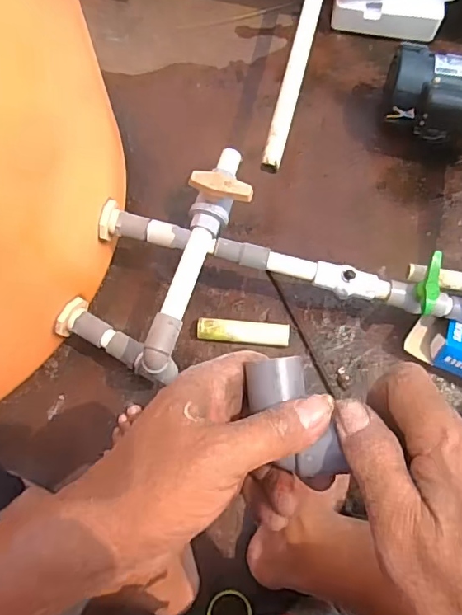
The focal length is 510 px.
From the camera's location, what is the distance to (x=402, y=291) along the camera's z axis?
0.70 metres

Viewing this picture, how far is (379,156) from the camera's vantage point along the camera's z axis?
0.87 m

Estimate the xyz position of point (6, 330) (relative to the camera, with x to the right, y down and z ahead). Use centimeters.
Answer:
(-25.6, 2.5, 58.1)

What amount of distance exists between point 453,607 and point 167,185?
0.76 metres

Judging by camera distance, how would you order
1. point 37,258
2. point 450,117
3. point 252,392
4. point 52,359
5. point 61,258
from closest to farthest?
point 252,392
point 37,258
point 61,258
point 52,359
point 450,117

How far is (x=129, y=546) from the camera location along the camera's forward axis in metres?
0.23

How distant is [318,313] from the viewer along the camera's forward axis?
2.570ft

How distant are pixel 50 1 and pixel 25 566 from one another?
1.466 ft

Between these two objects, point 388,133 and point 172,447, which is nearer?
point 172,447

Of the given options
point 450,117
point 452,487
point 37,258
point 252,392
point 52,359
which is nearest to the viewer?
point 452,487

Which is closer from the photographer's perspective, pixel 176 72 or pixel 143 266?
pixel 143 266

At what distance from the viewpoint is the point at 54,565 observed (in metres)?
0.22

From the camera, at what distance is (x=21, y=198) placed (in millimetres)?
479

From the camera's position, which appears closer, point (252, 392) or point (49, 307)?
point (252, 392)

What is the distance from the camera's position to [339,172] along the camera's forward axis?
857 millimetres

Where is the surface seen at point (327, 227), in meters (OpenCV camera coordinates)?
(0.159, -0.134, 0.828)

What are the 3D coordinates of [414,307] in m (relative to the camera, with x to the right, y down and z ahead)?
(0.252, 0.000, 0.691)

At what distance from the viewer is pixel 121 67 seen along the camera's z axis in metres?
0.92

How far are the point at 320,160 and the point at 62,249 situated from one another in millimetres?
481

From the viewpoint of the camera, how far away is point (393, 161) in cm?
87.0

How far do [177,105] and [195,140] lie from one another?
80 millimetres

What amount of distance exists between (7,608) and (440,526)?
0.19 metres

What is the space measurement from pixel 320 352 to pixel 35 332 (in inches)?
15.83
